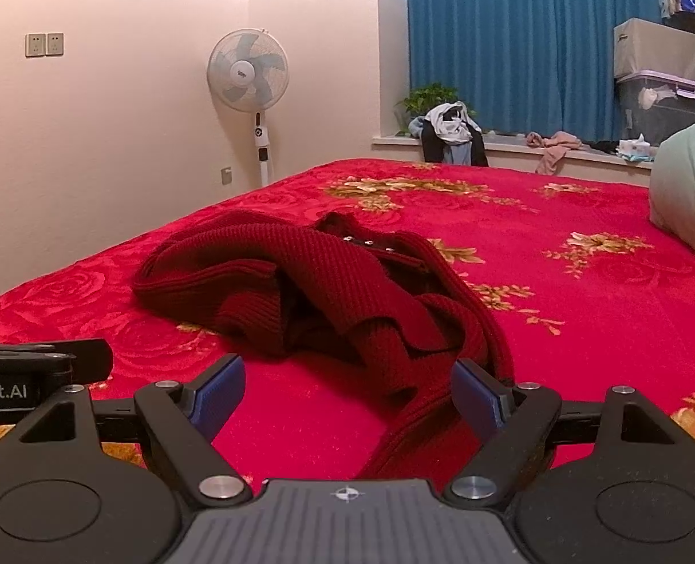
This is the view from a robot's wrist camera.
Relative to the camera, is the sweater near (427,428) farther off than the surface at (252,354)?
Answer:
no
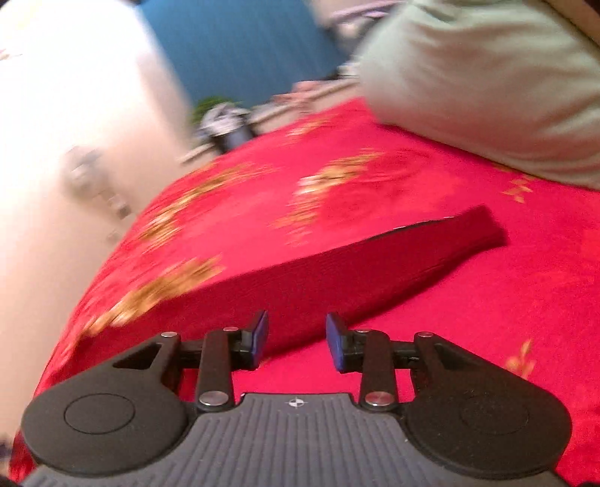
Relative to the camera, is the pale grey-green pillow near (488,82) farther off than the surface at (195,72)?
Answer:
no
